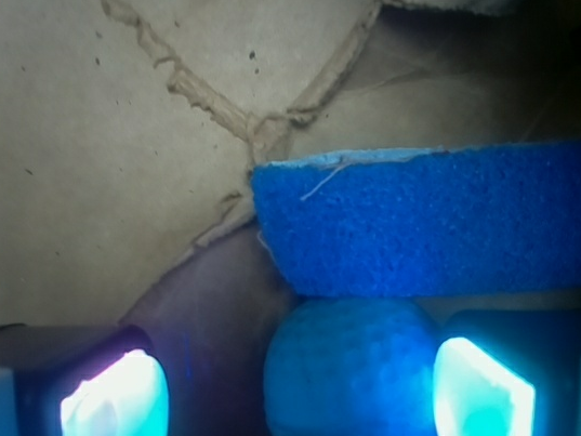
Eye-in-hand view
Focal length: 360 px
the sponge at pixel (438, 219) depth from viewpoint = 6.7 cm
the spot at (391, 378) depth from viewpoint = 6.5 cm
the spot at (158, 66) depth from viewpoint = 8.1 cm
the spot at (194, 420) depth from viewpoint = 8.9 cm
